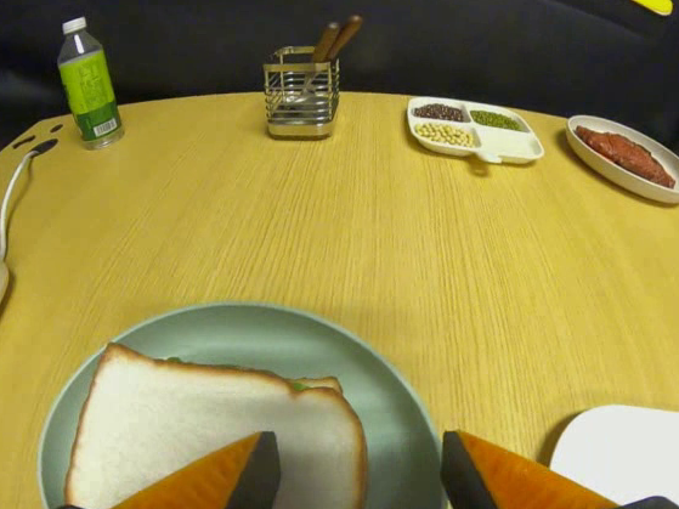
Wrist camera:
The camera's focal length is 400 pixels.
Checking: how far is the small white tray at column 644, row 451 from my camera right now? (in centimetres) 16.0
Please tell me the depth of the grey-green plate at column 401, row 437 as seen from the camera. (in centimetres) 17.4
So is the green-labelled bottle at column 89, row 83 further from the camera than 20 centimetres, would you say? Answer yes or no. yes
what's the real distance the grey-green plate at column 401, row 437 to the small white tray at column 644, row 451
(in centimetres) 16.1
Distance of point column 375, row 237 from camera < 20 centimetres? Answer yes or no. no
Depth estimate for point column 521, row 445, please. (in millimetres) 185
